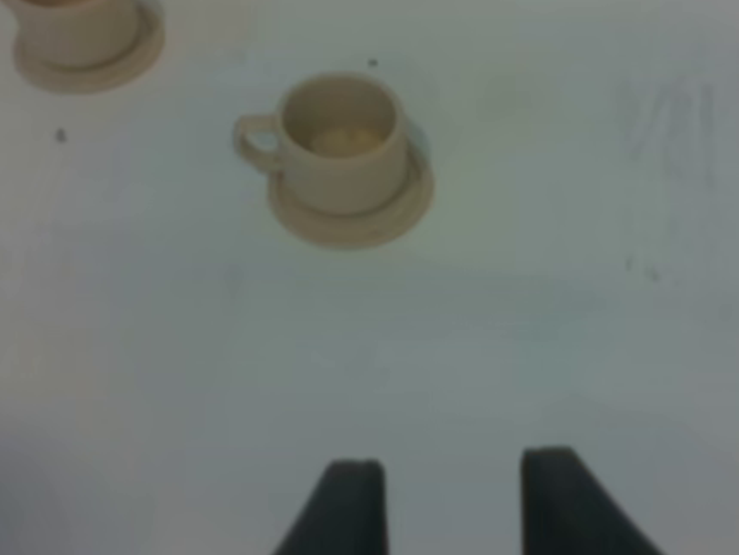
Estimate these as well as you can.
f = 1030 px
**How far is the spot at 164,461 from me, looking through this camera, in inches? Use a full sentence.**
The spot at 164,461 appears at a camera distance of 16.1 in.

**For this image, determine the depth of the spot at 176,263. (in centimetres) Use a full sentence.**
The range from the camera to the spot at 176,263 is 46.7 cm.

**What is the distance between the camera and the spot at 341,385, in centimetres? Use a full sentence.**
The spot at 341,385 has a depth from the camera of 42.4 cm.

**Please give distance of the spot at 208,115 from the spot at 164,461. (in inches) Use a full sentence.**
The spot at 208,115 and the spot at 164,461 sit about 7.6 in from each other.

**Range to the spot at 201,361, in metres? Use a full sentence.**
The range from the camera to the spot at 201,361 is 0.434 m.

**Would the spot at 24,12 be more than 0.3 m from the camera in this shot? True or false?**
true

